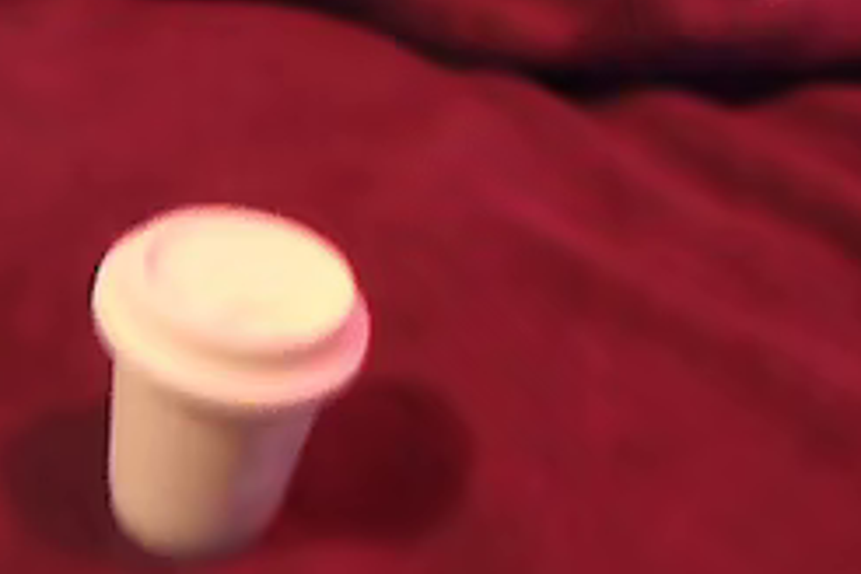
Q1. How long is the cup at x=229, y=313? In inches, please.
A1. 1.8

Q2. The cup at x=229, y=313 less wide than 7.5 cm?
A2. yes

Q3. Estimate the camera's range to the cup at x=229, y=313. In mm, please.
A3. 197

